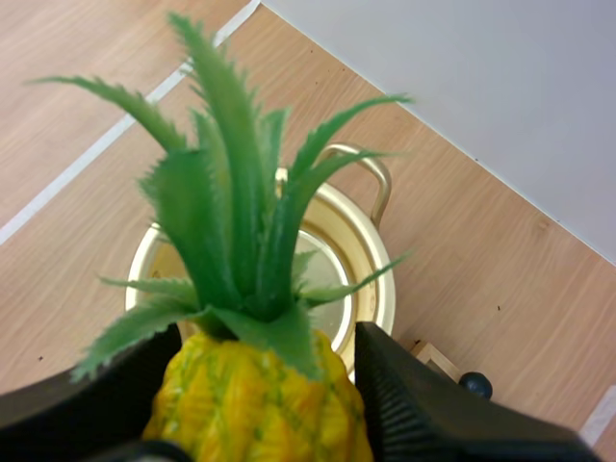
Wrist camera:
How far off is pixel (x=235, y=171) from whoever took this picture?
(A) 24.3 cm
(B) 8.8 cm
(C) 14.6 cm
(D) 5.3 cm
B
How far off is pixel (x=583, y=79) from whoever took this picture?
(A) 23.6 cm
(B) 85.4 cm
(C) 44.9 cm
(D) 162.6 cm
A
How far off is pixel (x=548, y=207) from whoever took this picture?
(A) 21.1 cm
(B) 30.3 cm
B
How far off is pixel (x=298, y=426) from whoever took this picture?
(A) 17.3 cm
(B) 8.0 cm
B
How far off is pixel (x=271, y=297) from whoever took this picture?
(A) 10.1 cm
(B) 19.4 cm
A
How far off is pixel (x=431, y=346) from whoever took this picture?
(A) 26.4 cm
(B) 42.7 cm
A
